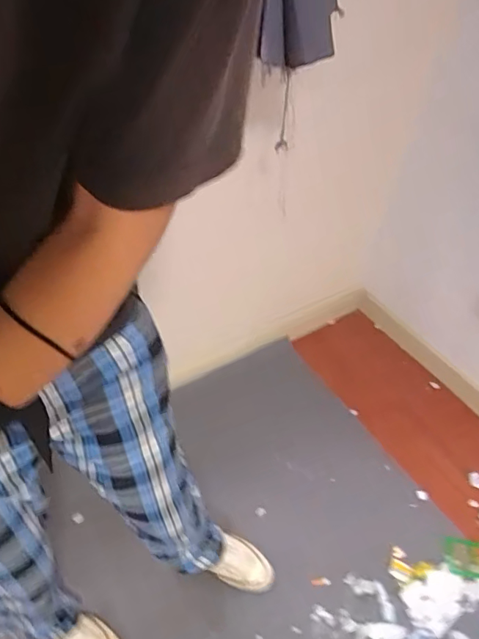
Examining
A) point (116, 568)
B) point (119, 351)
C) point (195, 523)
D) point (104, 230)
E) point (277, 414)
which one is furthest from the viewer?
point (277, 414)

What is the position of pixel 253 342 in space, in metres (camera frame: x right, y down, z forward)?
(0.048, 0.080, 1.651)

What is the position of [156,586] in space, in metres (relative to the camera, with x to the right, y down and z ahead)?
(-0.204, 0.657, 1.149)

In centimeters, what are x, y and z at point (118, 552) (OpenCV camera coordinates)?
(-30.8, 59.3, 119.9)

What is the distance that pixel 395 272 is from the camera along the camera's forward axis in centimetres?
166.7

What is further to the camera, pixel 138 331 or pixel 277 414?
pixel 277 414

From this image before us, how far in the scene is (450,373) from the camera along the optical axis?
1561mm

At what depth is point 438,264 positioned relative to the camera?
1.56 m

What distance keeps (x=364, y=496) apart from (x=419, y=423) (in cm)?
33.2

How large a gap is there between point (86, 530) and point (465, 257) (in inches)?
52.66

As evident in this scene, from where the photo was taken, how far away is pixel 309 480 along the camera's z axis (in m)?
1.33

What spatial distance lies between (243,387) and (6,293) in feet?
4.12

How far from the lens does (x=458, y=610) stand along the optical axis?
1.12 metres

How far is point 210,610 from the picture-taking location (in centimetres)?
111.0

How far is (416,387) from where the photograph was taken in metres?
1.56

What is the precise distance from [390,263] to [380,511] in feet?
2.75

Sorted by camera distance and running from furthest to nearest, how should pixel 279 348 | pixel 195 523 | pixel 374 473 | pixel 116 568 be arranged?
1. pixel 279 348
2. pixel 374 473
3. pixel 116 568
4. pixel 195 523

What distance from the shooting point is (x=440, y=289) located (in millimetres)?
1540

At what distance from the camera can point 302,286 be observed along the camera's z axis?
68.68 inches

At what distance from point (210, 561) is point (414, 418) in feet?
2.60

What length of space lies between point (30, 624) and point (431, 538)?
0.97 metres

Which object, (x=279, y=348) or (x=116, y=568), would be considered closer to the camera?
(x=116, y=568)

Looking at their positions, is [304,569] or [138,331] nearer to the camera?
[138,331]
